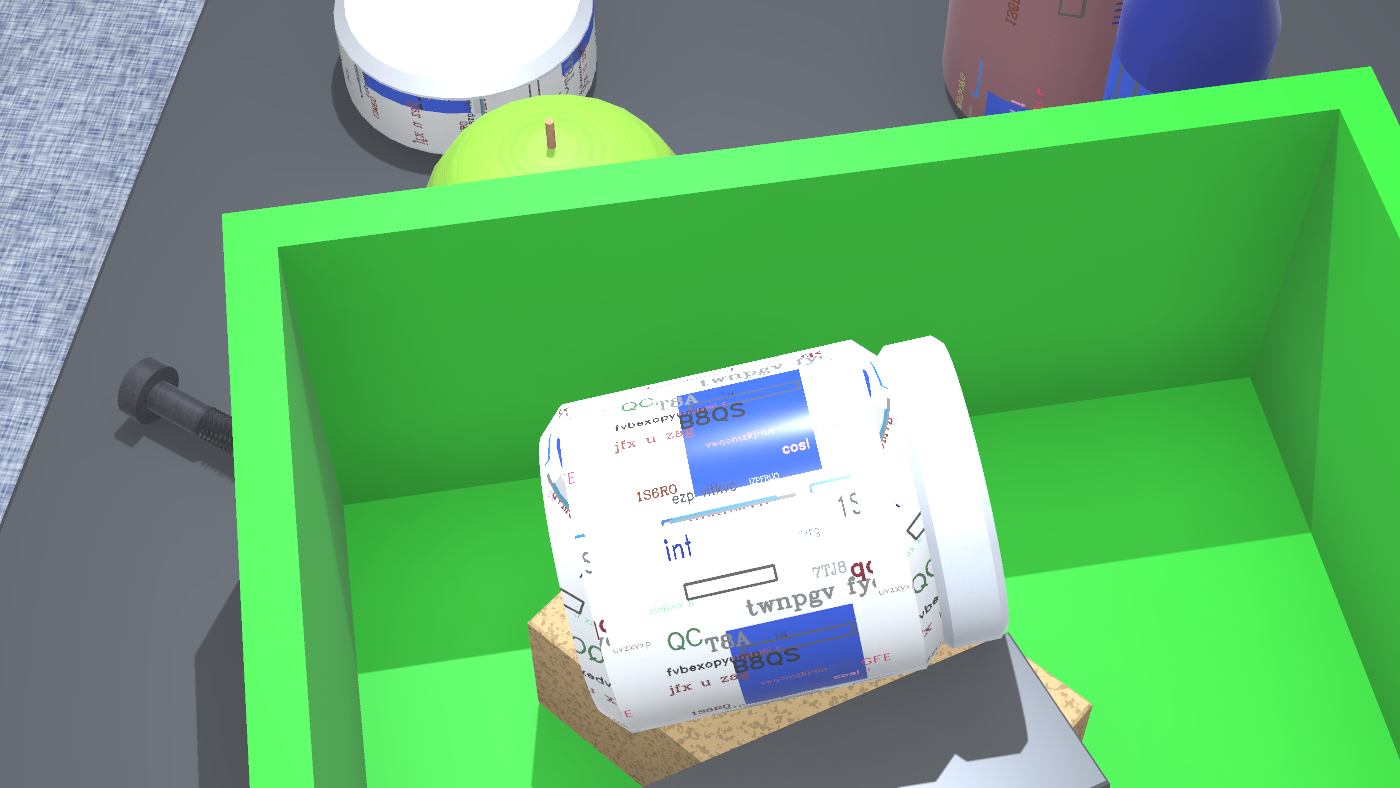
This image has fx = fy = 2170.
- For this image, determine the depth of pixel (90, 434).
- ~65.1 centimetres
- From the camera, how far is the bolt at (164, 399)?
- ~64.2 centimetres
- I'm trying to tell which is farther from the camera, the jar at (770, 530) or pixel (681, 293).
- Pixel (681, 293)
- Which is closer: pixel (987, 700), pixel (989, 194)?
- Pixel (987, 700)
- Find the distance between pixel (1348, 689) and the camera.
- ~59.5 centimetres
